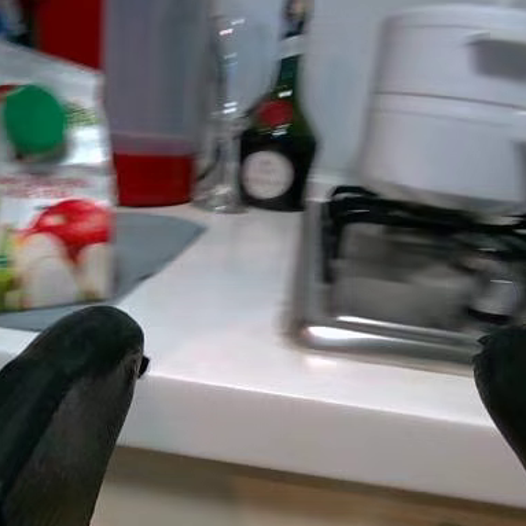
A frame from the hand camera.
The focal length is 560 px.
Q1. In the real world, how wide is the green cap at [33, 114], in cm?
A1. approx. 2.7 cm

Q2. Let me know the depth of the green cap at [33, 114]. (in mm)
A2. approx. 254 mm

